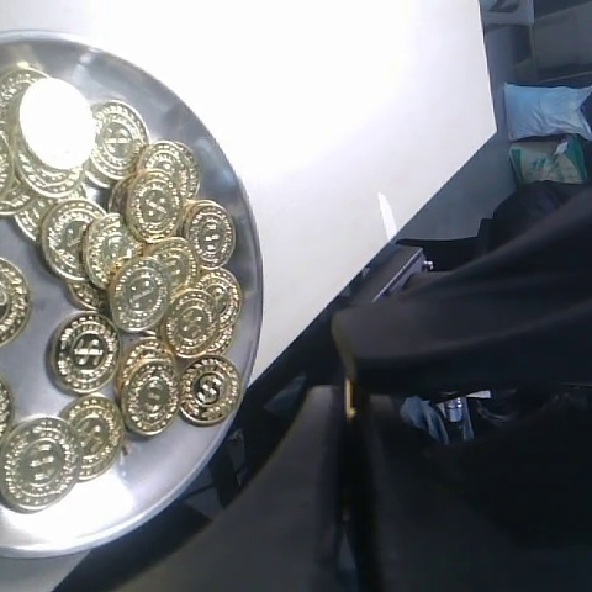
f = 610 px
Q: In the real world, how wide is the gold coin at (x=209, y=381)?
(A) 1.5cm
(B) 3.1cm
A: (B)
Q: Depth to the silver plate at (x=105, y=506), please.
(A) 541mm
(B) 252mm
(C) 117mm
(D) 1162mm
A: (B)
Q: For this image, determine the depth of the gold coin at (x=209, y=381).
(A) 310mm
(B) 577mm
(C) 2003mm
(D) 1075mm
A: (A)
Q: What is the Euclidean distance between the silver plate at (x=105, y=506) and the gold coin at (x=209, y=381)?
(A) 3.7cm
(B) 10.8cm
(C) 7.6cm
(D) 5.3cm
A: (C)
